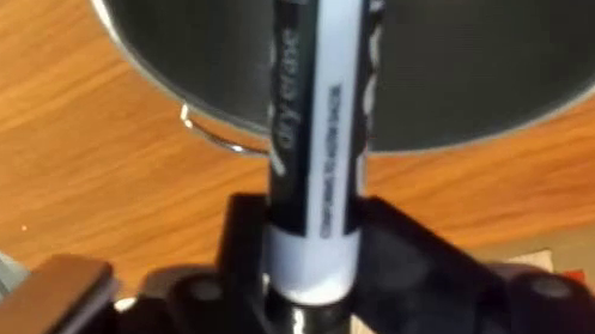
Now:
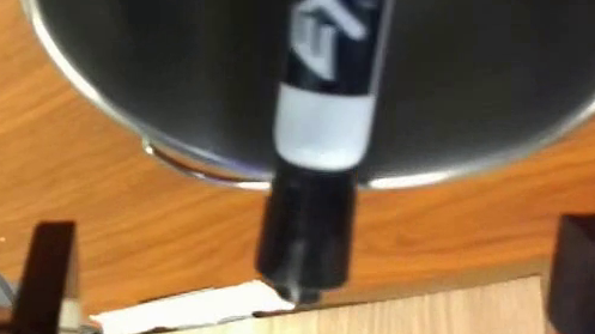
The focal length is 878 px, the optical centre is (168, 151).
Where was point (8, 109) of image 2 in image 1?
[37, 96]
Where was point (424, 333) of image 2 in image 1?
hidden
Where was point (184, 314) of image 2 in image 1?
hidden
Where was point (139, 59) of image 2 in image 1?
[184, 36]
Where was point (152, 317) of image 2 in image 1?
hidden
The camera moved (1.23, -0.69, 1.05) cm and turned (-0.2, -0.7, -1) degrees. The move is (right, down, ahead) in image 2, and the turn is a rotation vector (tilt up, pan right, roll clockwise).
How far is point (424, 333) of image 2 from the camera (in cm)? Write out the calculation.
Match in image 1: hidden, so can't triangulate
Depth ≈ 33.6 cm
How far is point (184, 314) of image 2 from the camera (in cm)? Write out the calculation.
Match in image 1: hidden, so can't triangulate
Depth ≈ 41.2 cm
